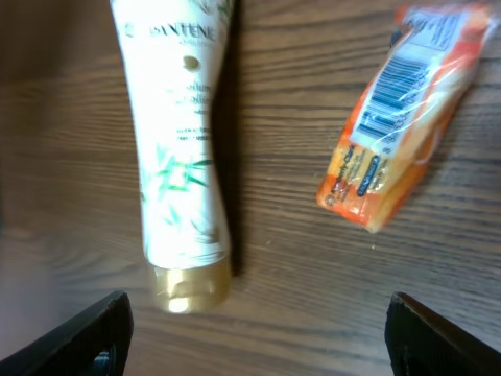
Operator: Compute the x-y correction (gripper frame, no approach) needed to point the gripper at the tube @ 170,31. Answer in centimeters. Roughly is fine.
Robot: It's 4 centimeters left and 7 centimeters up.
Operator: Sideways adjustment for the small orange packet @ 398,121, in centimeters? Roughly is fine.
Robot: 4 centimeters right.
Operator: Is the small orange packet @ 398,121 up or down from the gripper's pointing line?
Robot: Move the gripper up.
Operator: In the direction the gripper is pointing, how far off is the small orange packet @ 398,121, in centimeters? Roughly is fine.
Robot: About 3 centimeters, forward only.
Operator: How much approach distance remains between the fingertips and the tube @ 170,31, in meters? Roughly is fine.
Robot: Estimated 0.10 meters.
